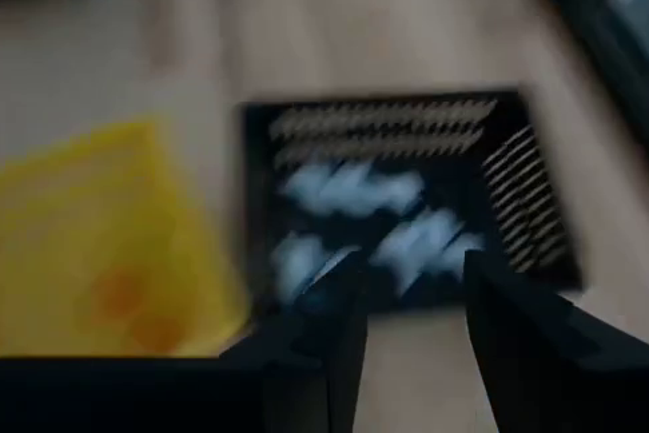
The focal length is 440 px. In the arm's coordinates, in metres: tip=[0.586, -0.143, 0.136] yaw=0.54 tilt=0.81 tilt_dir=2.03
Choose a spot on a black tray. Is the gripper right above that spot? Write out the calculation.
Black tray: at (456, 138)
Going straight down, the gripper lands at: (371, 336)
Gap right in the picture ≈ 0.048 m
Gap up in the picture ≈ 0.109 m
Picture right, in the arm's axes = (cos(yaw), sin(yaw)) = (cos(0.54), sin(0.54)) = (0.858, 0.514)
Picture up, in the arm's axes = (-sin(yaw), cos(yaw)) = (-0.514, 0.858)
Move = gap right × picture right + gap up × picture up = 0.048 × (0.858, 0.514) + 0.109 × (-0.514, 0.858) = (-0.015, 0.118) m
Goal = tip + move = (0.586, -0.143) + (-0.015, 0.118) = (0.571, -0.025) m
Length of the move = √((-0.015)² + 0.118²) = 0.119 m
Lined up (within 0.02 m)? 0.119 ≥ 0.02, so no
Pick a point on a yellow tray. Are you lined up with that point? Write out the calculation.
Yellow tray: at (88, 271)
Going straight down, the gripper lands at: (371, 336)
Gap right in the picture ≈ -0.146 m
Gap up in the picture ≈ 0.030 m
Picture right, in the arm's axes = (cos(yaw), sin(yaw)) = (cos(0.54), sin(0.54)) = (0.858, 0.514)
Picture up, in the arm's axes = (-sin(yaw), cos(yaw)) = (-0.514, 0.858)
Move = gap right × picture right + gap up × picture up = -0.146 × (0.858, 0.514) + 0.030 × (-0.514, 0.858) = (-0.141, -0.049) m
Goal = tip + move = (0.586, -0.143) + (-0.141, -0.049) = (0.445, -0.192) m
Length of the move = √((-0.141)² + (-0.049)²) = 0.149 m
Lined up (within 0.02 m)? 0.149 ≥ 0.02, so no
